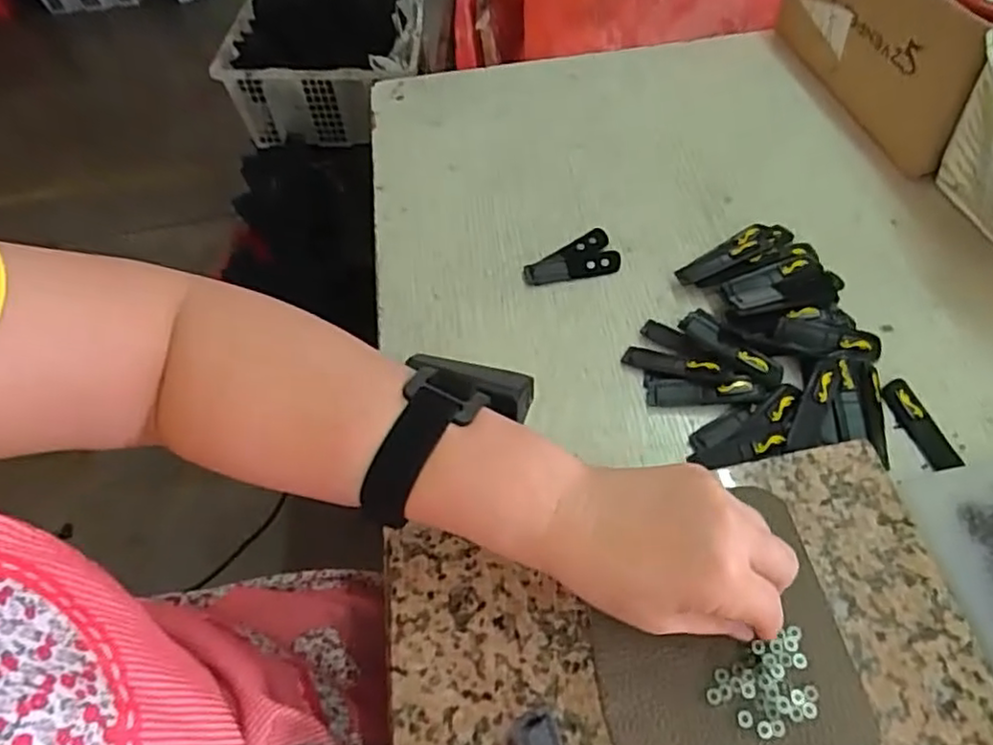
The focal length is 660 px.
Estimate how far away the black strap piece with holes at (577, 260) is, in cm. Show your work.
Edges: (525, 283), (608, 238)
Real size ≈ 7.9 cm
Size in the image = sqrt((608 - 525)^2 + (283 - 238)^2) = 94 px
Distance = focal length * real size / size in the image = 660 * 7.9 / 94 = 55.5 cm
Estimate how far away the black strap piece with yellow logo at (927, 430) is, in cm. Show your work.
Edges: (887, 383), (949, 469)
Real size ≈ 7.1 cm
Size in the image = sqrt((949 - 887)^2 + (469 - 383)^2) = 106 px
Distance = focal length * real size / size in the image = 660 * 7.1 / 106 = 44.2 cm
